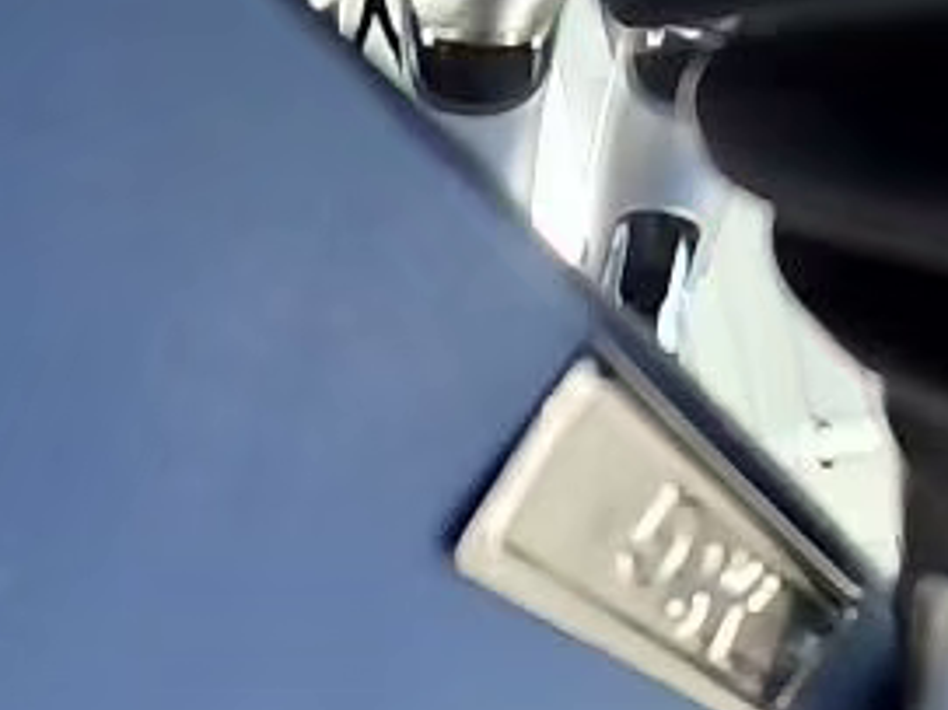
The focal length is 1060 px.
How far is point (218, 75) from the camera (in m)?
0.06
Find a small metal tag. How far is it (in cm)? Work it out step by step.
Location: (666, 557)
Edges: (599, 648), (729, 466)
Span in pixels = sqrt((729 - 599)**2 + (648 - 466)**2) = 224 px
Actual span ~ 1.8 cm
Distance = focal length * actual span / span in pixels = 1060 * 1.8 / 224 = 8.5 cm
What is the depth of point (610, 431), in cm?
8.0
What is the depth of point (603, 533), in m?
0.08
